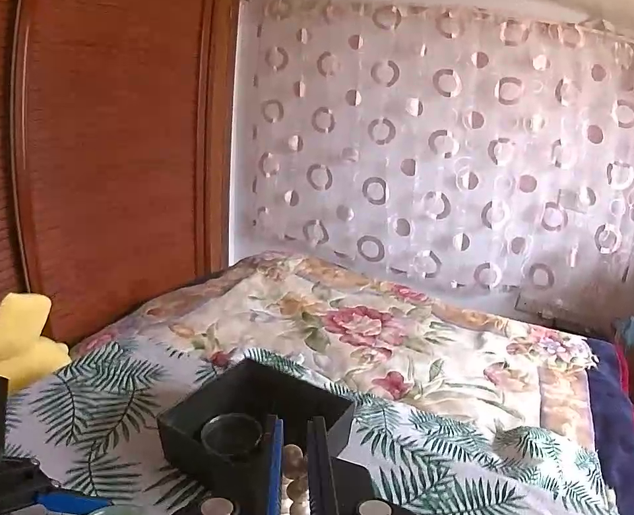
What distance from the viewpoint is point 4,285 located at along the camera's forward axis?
785 mm

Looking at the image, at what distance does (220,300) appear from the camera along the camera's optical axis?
3.921ft

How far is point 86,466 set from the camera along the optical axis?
0.30m

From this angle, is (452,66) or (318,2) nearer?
(452,66)

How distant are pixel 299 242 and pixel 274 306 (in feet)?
3.80

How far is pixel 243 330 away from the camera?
108.7cm

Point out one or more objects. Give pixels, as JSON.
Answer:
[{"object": "box", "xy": [251, 479]}]

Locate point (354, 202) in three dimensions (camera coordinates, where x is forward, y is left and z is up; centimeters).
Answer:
(220.9, -20.5, 30.5)

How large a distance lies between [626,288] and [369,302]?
1450mm

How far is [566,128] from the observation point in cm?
165.3

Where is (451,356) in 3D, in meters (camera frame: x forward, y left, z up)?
(1.092, -0.387, -0.271)

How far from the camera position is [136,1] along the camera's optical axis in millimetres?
933

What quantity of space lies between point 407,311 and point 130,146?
40.59 inches

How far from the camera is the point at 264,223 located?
2.46 metres

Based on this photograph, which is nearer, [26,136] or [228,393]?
[228,393]

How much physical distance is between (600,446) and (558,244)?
130.3 centimetres

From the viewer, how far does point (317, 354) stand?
1027mm

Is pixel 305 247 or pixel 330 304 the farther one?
pixel 305 247
